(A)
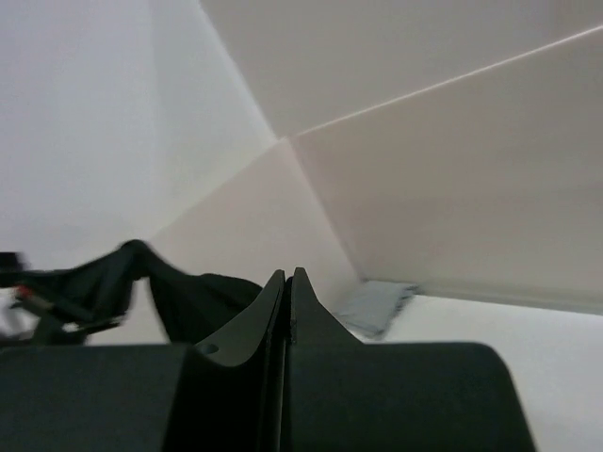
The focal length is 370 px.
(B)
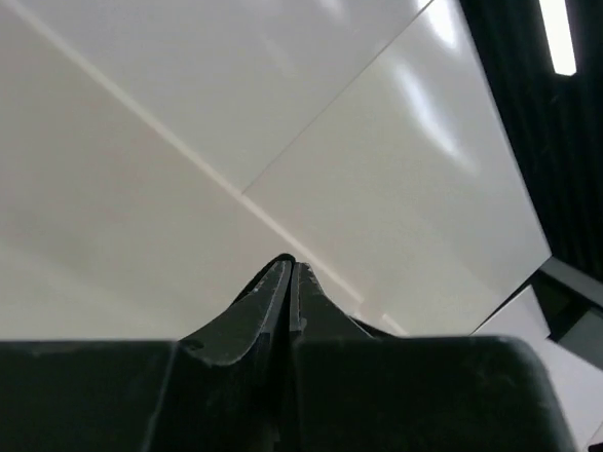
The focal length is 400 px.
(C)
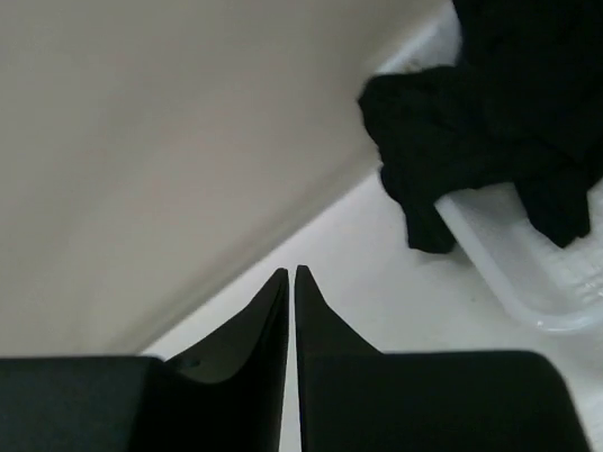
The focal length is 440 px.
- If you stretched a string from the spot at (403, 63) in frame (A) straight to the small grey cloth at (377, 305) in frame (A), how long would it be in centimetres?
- It comes to 63.4 cm.
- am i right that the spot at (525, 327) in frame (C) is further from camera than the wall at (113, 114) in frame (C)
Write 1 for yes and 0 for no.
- 0
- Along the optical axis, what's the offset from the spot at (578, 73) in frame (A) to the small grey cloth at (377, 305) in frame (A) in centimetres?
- Estimated 50.6 cm.
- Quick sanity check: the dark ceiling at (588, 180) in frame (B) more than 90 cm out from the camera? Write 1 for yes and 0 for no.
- 1
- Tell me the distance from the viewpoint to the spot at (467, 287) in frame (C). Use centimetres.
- Close to 45.5 cm.
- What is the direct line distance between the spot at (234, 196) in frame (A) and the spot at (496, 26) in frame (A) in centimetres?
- It comes to 66.2 cm.
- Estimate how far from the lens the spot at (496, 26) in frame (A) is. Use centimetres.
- I'd say 59.1 cm.
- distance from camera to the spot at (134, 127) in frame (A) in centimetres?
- 81.7 cm from the camera.
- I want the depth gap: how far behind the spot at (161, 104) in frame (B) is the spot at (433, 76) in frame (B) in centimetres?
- 23.9 cm farther.
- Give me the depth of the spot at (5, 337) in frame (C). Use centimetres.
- Maybe 69.4 cm.
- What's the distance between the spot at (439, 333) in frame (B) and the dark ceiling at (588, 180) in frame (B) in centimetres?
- The distance is about 85.4 cm.
